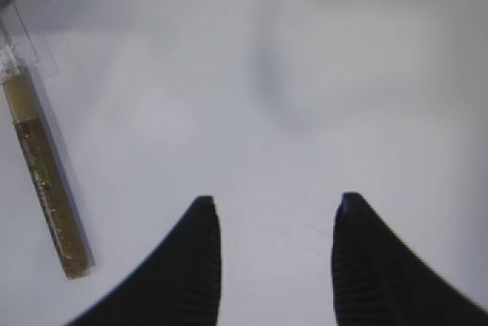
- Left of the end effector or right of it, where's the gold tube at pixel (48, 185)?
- In the photo, the gold tube at pixel (48, 185) is found to the left of the gripper.
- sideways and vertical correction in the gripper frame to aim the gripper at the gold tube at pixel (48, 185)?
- Aligning the claw with the gold tube at pixel (48, 185) in the tool frame takes 0.129 meters left and 0.099 meters down.
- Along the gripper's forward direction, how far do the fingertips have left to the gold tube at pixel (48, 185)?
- In the pointing direction, the distance still to close between the jaws and the gold tube at pixel (48, 185) is 0.163 meters.
